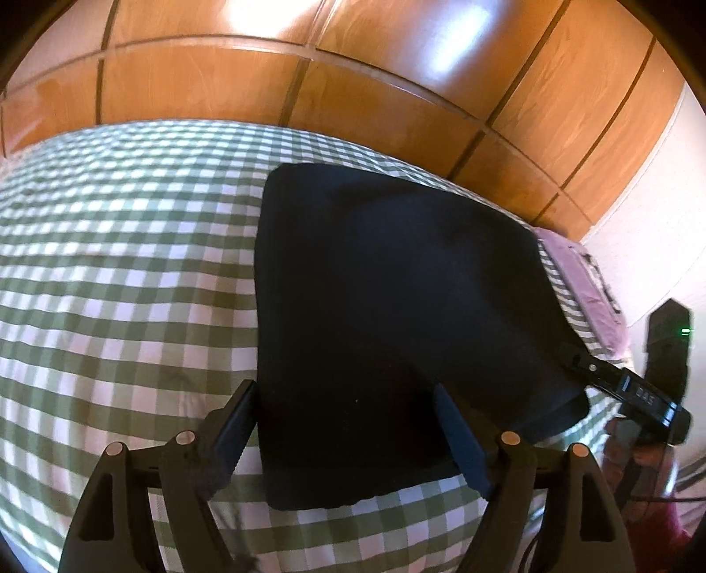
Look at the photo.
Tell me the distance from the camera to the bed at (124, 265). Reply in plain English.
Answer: The distance from the camera to the bed at (124, 265) is 15.5 cm.
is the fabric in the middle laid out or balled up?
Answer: It's laid out mostly flat.
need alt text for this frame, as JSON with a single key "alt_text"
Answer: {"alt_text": "Black fabric on a green and white checked bedsheet, with black gripper fingers in the foreground and a wooden headboard behind"}
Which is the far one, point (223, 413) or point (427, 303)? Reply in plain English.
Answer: Between point (223, 413) and point (427, 303), the one lying at greater depth is point (427, 303).
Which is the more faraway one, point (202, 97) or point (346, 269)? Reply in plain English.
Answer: Looking at point (202, 97) and point (346, 269), the one further back is point (202, 97).
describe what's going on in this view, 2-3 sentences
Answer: A piece of black fabric lies on a bed with a green and white checked sheet, in front of a glossy wooden headboard. Black gripper fingers reach in from the bottom, and a second black device is held by a hand at the right. A purple pillow-like item sits near the headboard on the right.
